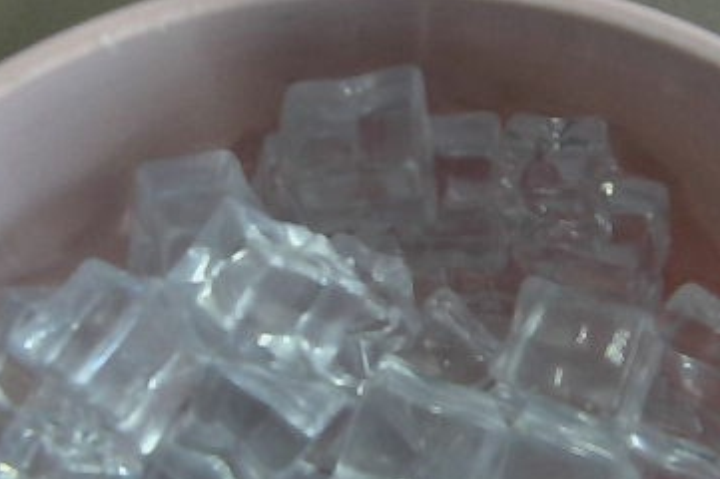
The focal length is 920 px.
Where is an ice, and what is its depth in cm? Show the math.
Location: (583, 350)
Opposite edges: (512, 327), (653, 373)
Apparent span = sqrt((653 - 512)^2 + (373 - 327)^2) = 148 px
Real span ≈ 2.8 cm
Distance from the camera = focal length * real span / apparent span = 920 * 2.8 / 148 = 17.4 cm
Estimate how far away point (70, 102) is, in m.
0.12
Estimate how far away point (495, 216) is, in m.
0.17
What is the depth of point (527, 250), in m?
0.17
